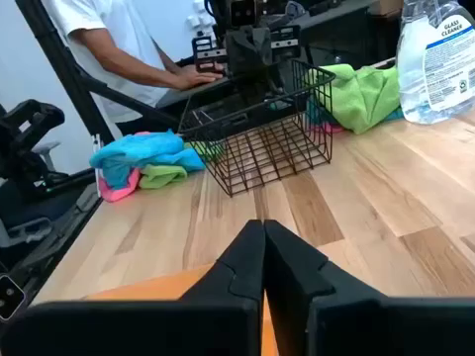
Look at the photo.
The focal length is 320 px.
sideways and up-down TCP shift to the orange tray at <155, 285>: 0.075 meters left, 0.117 meters down.
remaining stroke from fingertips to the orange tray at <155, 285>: 0.118 meters.
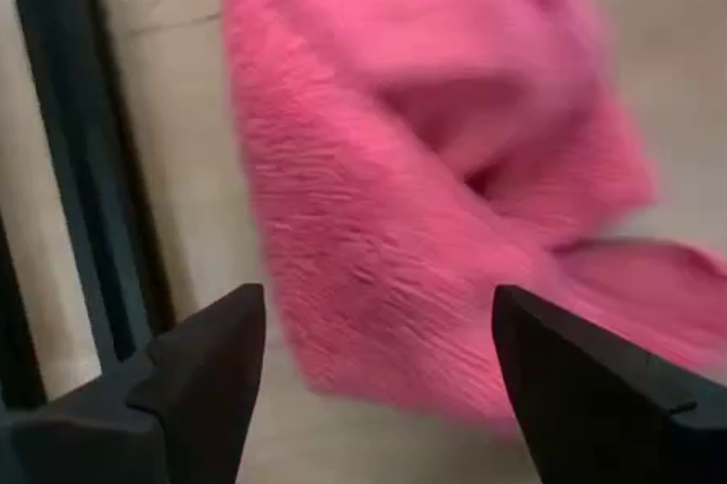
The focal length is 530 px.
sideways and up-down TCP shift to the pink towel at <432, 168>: 0.014 meters right, 0.022 meters up.
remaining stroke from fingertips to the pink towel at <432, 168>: 0.036 meters.
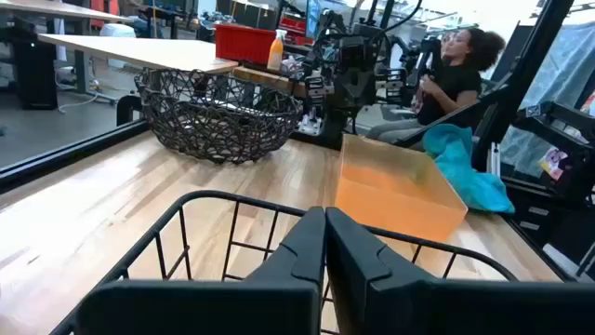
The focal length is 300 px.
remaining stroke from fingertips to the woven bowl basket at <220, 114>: 0.378 meters.
